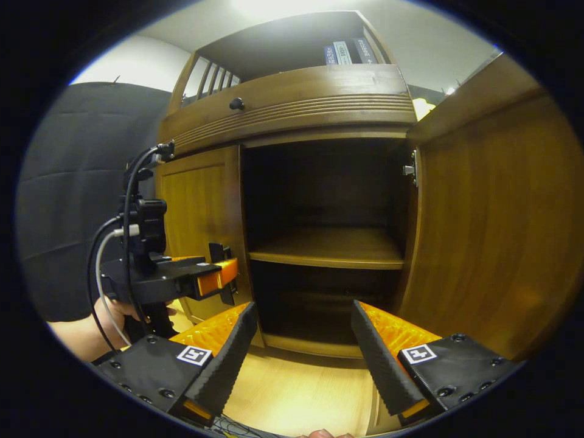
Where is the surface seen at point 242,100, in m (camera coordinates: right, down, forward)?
(-0.096, -0.251, 0.294)

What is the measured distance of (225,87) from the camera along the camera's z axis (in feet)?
1.971

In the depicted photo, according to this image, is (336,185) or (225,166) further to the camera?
(336,185)

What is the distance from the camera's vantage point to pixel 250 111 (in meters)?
0.292

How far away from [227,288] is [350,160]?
548 millimetres

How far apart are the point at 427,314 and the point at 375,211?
48.9cm

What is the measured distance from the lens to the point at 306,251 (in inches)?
14.24

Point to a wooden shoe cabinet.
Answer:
[302, 103]

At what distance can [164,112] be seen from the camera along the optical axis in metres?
0.880

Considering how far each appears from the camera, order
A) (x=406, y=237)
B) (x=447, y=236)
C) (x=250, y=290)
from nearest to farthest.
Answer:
(x=447, y=236) → (x=406, y=237) → (x=250, y=290)

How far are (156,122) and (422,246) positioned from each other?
1465 mm

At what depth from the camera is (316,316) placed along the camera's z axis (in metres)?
0.532

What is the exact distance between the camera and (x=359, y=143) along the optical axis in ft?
1.049

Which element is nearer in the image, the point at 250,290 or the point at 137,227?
the point at 137,227

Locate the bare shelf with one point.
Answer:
(333, 246)

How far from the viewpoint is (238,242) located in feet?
1.161

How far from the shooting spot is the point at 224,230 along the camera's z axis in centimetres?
35.9

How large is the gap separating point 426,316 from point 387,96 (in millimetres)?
346

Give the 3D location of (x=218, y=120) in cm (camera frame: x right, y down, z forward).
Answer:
(-14.7, -21.9, 31.7)
